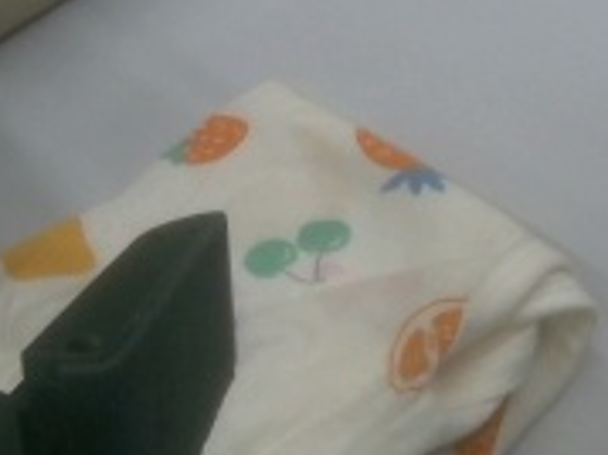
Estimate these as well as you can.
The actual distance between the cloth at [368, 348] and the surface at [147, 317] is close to 10.9cm.
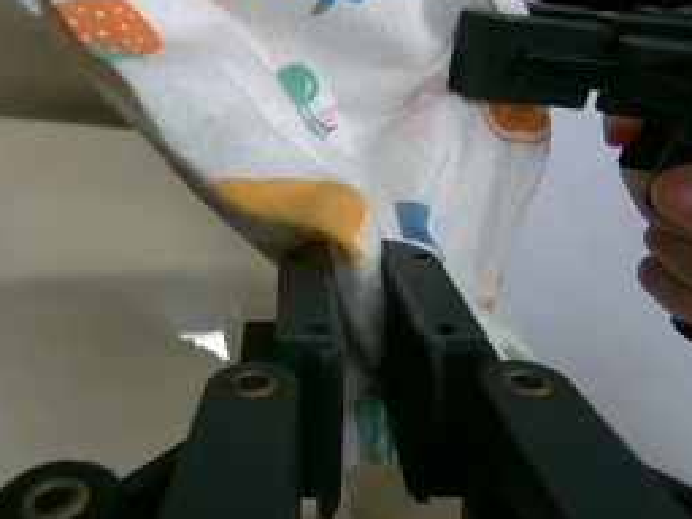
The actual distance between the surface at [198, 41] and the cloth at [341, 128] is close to 5.4cm.
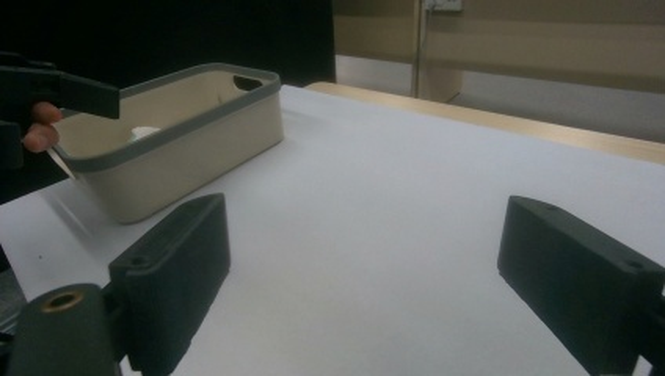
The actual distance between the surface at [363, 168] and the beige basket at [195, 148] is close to 19.5cm.
